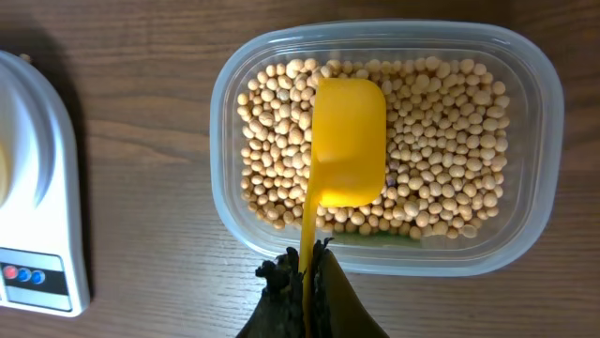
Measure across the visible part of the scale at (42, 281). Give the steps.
Actual size ≈ 19.9 cm
Edge pixels: (44, 313), (45, 79)
Size in the image = √((45 - 44)² + (313 - 79)²) = 234 px
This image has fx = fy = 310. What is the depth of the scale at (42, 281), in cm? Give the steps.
Depth = focal length · actual size / size in the image = 310 · 19.9 / 234 = 26.4 cm
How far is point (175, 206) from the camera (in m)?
0.245
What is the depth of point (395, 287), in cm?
22.4
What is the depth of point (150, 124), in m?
0.239
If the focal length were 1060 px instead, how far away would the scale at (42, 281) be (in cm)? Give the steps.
Depth = focal length · actual size / size in the image = 1060 · 19.9 / 234 = 90.1 cm
